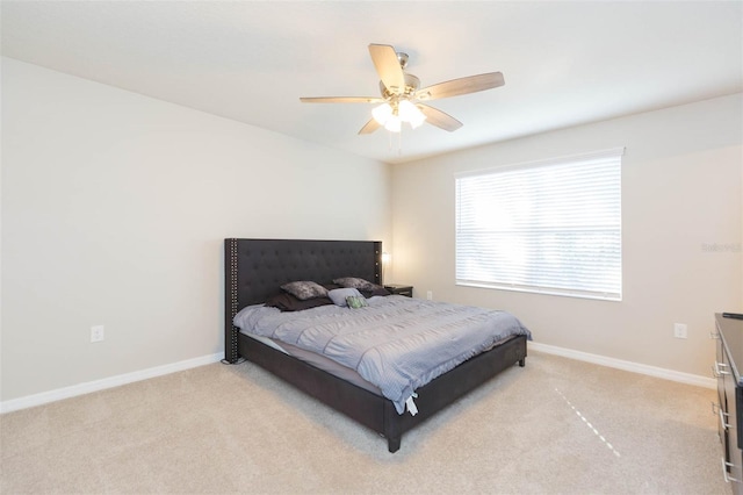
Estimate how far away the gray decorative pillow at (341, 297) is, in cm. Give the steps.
Edges: (327, 296), (361, 295)
True span ~ 36.8 cm
Span in pixels = sqrt((361 - 327)**2 + (296 - 295)**2) = 34 px
Focal length ~ 330 px
Depth = focal length * true span / span in pixels = 330 * 36.8 / 34 = 357.2 cm
